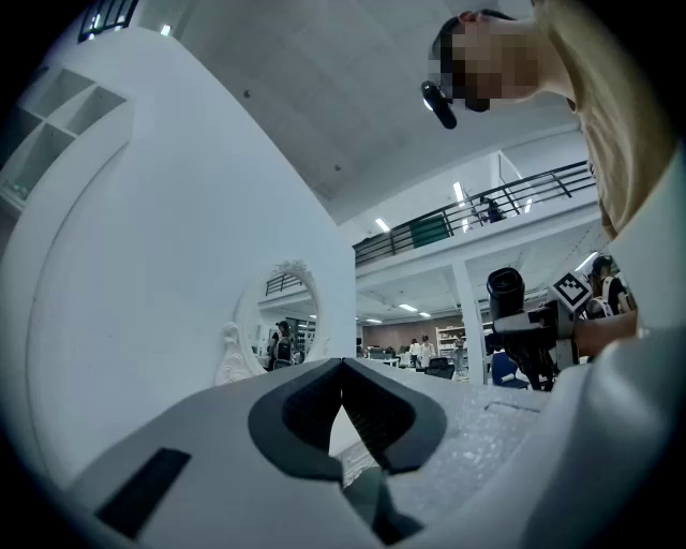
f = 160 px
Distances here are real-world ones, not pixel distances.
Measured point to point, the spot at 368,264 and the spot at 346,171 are 9.3 feet apart.
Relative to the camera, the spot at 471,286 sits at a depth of 7.2 feet.
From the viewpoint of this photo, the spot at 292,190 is 3.8 feet away.
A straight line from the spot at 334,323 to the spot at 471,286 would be 7.8 feet long.
